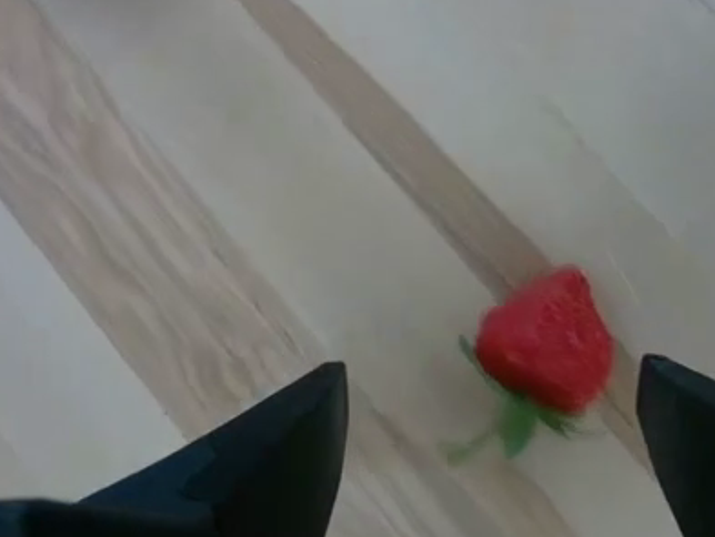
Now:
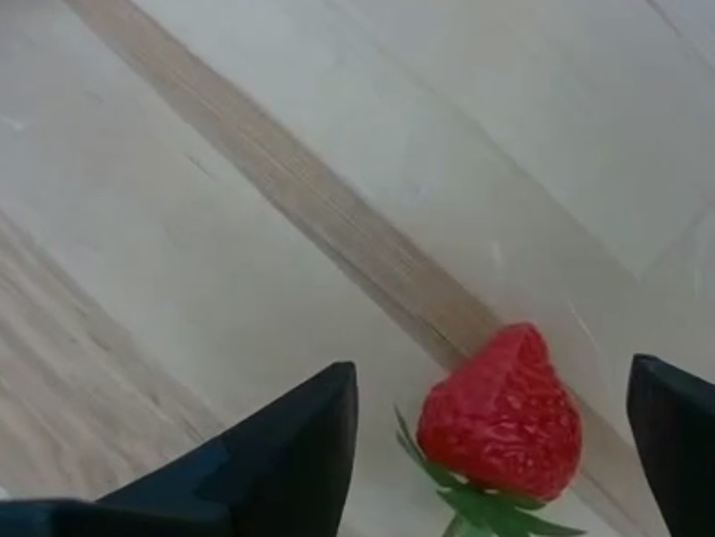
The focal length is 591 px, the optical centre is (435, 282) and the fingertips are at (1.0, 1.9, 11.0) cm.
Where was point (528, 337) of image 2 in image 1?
[573, 278]
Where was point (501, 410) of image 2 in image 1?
[544, 330]
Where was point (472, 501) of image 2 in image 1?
[512, 406]
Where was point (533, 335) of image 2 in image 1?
[578, 276]
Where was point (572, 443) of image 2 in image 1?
[601, 364]
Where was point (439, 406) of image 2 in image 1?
[493, 323]
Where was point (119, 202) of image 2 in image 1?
[249, 146]
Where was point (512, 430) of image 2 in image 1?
[551, 347]
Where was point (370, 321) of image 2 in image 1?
[441, 257]
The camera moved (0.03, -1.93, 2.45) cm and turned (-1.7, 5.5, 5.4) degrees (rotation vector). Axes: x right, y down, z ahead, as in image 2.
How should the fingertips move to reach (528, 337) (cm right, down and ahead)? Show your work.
Same point in image 1: (573, 278)
Lens distortion: small
Corrected for the turn = (573, 278) rotated by (1.7, -5.5, -5.4) degrees = (513, 251)
Disparity in y = 251 − 337 = -86 px
Pixels from centre = 251 − 282 = -31 px
Depth = (focal length × move down − pixels from centre × move ahead) / disparity = (591 × (-1.93) − (-31) × 2.45) / (-86) = (-1140.63 − (-75.95)) / (-86) = -1064.68 / (-86) = 12.4 cm
Right of the camera = (x − centre x) × depth / focal length = (528 − 435) × 12.4 / 591 = 2.0 cm
Down from the camera = (y − centre y) × depth / focal length = (337 − 282) × 12.4 / 591 = 1.2 cm
Offset = (right, down, depth) − fingertips = (2.0, 1.2, 12.4) − (1.0, 1.9, 11.0) = (1.0, -0.7, 1.4) cm
Between the fingers? no
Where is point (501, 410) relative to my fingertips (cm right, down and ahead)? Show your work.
Same point in image 1: (544, 330)
Lens distortion: small
Corrected for the turn = (544, 330) rotated by (1.7, -5.5, -5.4) degrees = (489, 304)
Disparity in y = 304 − 410 = -106 px
Pixels from centre = 304 − 282 = 22 px
Depth = (focal length × move down − pixels from centre × move ahead) / disparity = (591 × (-1.93) − 22 × 2.45) / (-106) = (-1140.63 − 53.9) / (-106) = -1194.53 / (-106) = 11.3 cm
Right of the camera = (x − centre x) × depth / focal length = (501 − 435) × 11.3 / 591 = 1.3 cm
Down from the camera = (y − centre y) × depth / focal length = (410 − 282) × 11.3 / 591 = 2.4 cm
Offset = (right, down, depth) − fingertips = (1.3, 2.4, 11.3) − (1.0, 1.9, 11.0) = (0.3, 0.5, 0.3) cm
Between the fingers? yes
